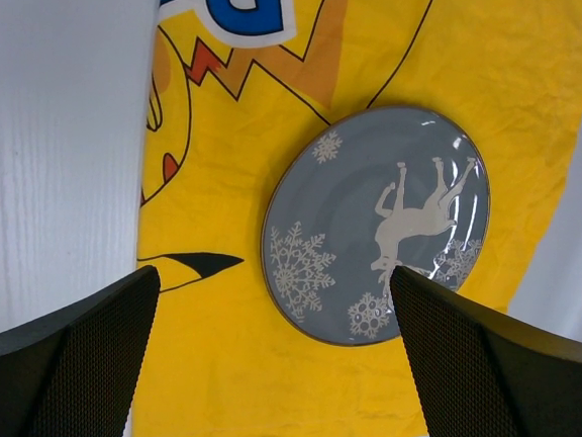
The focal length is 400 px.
**Question:** What's the depth of the spot at 394,126 in this frame? A rough figure will do.
**Answer:** 31 cm

**Question:** Which is the more faraway one, the spot at 423,169 or the spot at 113,330?
**Answer:** the spot at 423,169

**Question:** What's the distance to the spot at 526,435 from the camera position? A rough figure will do.
**Answer:** 7 cm

**Question:** depth from camera for the spot at 411,337
A rough figure will do.
**Answer:** 13 cm

**Question:** Please report the distance between the lens and the spot at 8,194. A rough figure will do.
**Answer:** 25 cm

